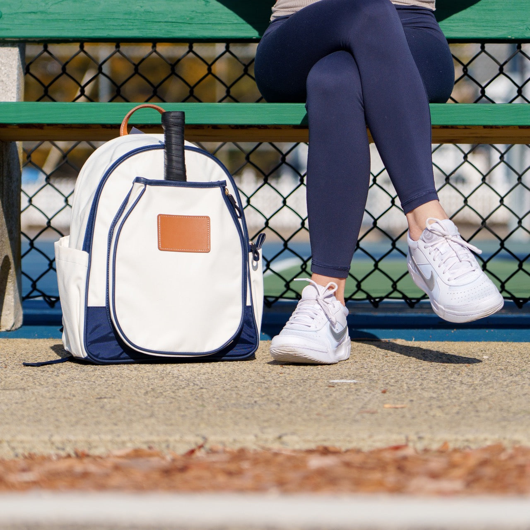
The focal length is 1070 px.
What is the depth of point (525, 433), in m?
1.36
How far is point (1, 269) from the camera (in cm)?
216.3
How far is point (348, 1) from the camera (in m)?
1.80
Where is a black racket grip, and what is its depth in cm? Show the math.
Position in the image: (174, 145)
Endpoints: (172, 111), (175, 179)
Size in pixels = sqrt((175 - 172)^2 + (179 - 111)^2) = 68 px
True size ≈ 11.7 cm
Depth = focal length * true size / size in pixels = 1070 * 11.7 / 68 = 184.1 cm
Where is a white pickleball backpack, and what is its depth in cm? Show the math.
Position in the image: (159, 256)
Endpoints: (140, 105), (172, 355)
Size in pixels = sqrt((172 - 140)^2 + (355 - 105)^2) = 252 px
True size ≈ 42.6 cm
Depth = focal length * true size / size in pixels = 1070 * 42.6 / 252 = 180.9 cm
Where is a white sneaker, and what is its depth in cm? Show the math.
Position in the image: (451, 273)
Endpoints: (422, 233), (482, 317)
Size in pixels = sqrt((482 - 422)^2 + (317 - 233)^2) = 103 px
True size ≈ 16.5 cm
Depth = focal length * true size / size in pixels = 1070 * 16.5 / 103 = 171.4 cm
